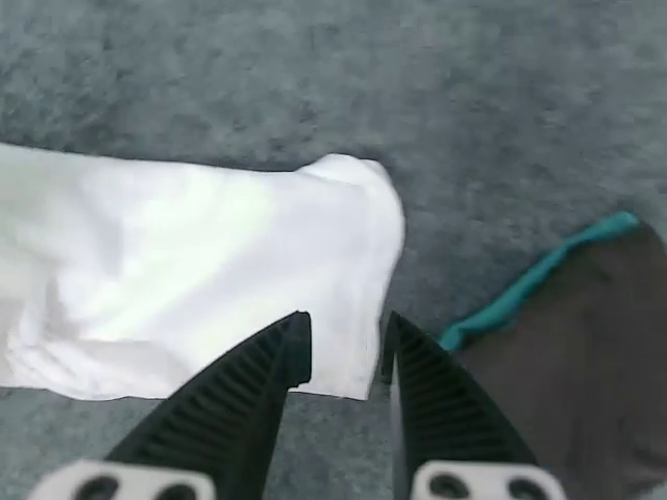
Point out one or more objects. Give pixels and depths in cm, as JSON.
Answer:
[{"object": "dark shirt", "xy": [563, 354], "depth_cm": 27.1}]

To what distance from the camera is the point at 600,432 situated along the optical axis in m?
0.275

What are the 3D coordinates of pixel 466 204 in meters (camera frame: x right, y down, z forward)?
(0.074, -0.028, 0.283)

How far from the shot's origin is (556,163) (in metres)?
0.288

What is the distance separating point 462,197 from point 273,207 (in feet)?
0.368

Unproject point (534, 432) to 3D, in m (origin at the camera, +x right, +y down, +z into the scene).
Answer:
(0.111, 0.106, 0.276)

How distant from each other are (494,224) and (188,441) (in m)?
0.241

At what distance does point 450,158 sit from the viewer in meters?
0.278

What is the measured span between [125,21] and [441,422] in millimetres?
254

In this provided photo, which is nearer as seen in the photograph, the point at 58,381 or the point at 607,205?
the point at 58,381

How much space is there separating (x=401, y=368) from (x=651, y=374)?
24.2cm

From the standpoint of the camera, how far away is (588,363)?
10.73 inches

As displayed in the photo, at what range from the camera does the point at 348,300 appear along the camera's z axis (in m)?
0.279

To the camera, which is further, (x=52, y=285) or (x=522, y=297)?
(x=522, y=297)

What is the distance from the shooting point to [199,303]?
266 millimetres

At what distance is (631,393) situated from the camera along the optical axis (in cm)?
27.5

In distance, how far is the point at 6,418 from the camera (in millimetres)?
256
